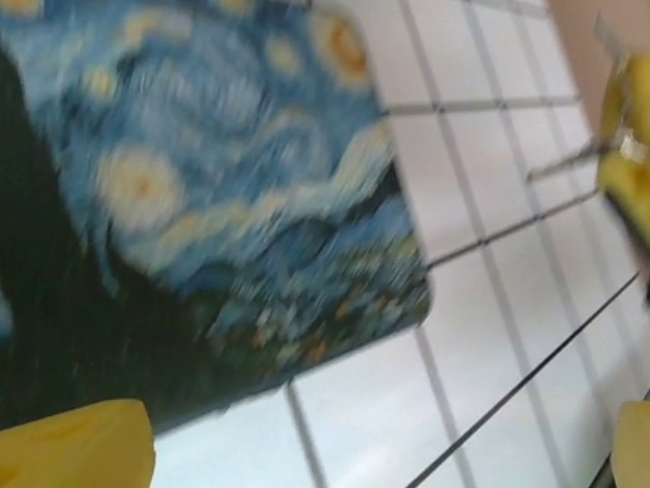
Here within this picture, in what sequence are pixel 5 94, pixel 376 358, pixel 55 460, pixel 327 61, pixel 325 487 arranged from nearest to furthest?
pixel 55 460 → pixel 5 94 → pixel 327 61 → pixel 325 487 → pixel 376 358

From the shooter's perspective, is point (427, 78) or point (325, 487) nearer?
point (325, 487)

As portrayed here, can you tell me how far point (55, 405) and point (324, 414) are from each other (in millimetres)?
163

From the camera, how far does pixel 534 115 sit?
0.523 m

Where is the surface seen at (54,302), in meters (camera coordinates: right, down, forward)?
(-0.059, 0.013, 0.136)

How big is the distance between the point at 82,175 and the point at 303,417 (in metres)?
0.161

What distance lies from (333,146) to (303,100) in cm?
1.9

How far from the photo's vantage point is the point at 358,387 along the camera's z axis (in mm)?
295

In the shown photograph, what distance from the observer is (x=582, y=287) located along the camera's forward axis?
50.7 cm

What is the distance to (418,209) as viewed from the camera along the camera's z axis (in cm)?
36.5

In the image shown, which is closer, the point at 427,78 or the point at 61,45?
the point at 61,45

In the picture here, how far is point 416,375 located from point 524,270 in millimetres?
160

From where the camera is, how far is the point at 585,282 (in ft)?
1.688

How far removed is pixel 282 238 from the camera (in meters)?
0.185

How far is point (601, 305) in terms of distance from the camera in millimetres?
526

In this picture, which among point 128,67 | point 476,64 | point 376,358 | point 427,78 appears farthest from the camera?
point 476,64

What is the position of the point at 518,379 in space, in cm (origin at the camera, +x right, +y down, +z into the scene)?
(13.2, 9.3, 39.8)

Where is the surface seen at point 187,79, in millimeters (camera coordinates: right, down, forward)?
(-40, -48, 173)

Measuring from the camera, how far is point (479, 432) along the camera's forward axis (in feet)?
1.160

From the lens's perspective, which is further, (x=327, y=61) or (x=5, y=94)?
(x=327, y=61)

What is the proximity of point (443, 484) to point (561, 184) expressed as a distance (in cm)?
31.9

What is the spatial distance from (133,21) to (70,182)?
0.052m

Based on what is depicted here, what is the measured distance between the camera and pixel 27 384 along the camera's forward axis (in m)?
0.129
